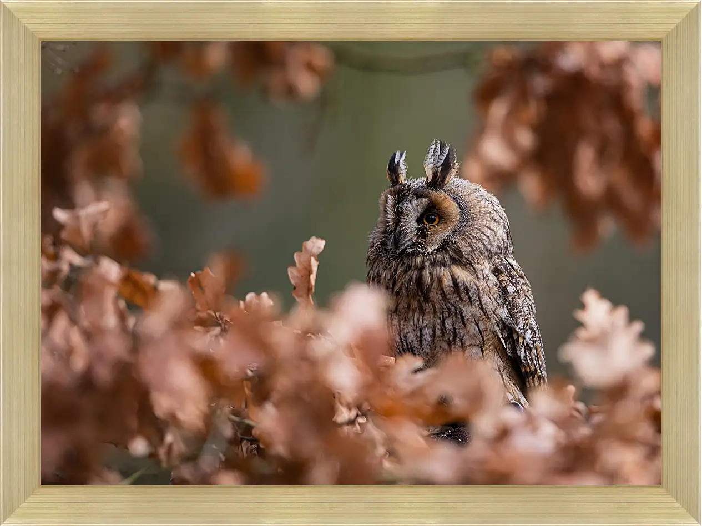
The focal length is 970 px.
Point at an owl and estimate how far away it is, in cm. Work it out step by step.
Position in the image: (455, 273)
Endpoints: (394, 153), (522, 406)
Size in the image = sqrt((522 - 394)^2 + (406 - 153)^2) = 284 px
Actual size ≈ 27.0 cm
Distance from the camera = focal length * actual size / size in the image = 970 * 27.0 / 284 = 92.2 cm
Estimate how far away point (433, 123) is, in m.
0.875
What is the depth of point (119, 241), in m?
0.867
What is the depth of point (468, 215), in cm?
92.0
